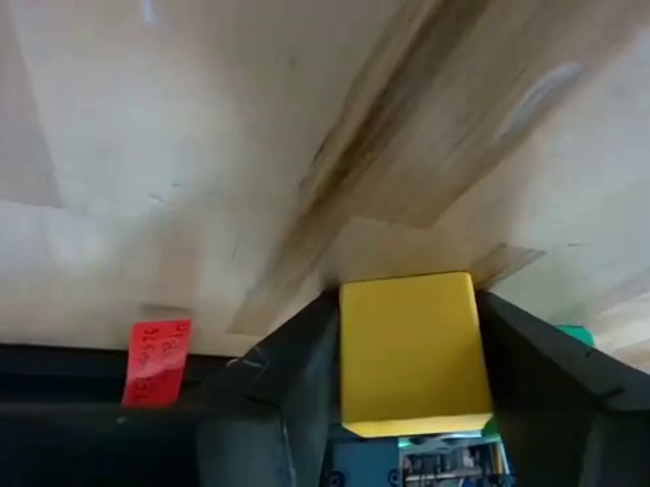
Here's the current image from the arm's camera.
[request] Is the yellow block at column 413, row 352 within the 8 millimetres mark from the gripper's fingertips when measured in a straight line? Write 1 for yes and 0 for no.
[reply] 0
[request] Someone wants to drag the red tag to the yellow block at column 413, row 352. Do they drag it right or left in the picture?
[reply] right
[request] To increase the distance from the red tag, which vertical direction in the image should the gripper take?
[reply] up
